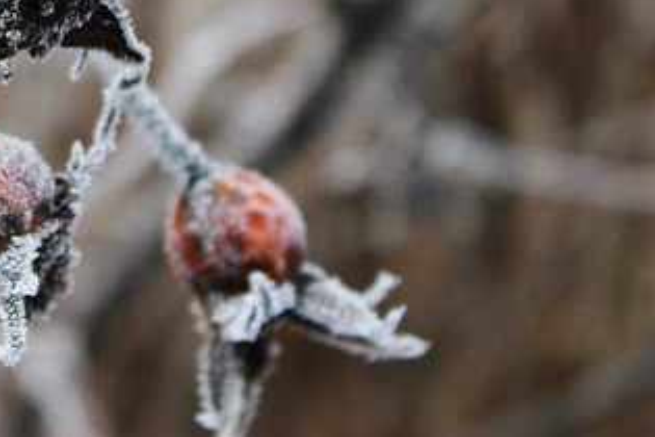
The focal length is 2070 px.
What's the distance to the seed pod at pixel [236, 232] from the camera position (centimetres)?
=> 16 centimetres.
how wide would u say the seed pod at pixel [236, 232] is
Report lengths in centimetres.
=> 1 centimetre.
